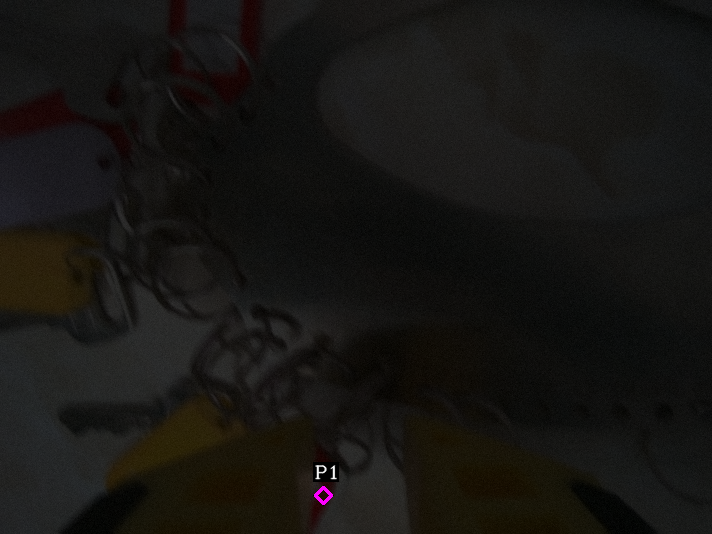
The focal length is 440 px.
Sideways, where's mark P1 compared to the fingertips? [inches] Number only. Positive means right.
-0.4
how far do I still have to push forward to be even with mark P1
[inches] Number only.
0.4
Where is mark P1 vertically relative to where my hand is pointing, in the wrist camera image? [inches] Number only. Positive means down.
1.2
